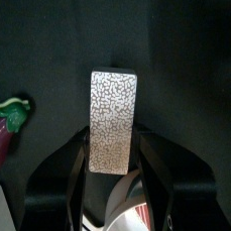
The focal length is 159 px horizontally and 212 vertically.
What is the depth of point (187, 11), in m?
0.158
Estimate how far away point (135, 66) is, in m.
0.178
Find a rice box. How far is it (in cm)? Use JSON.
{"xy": [113, 120], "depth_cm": 13.3}
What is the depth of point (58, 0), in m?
0.174
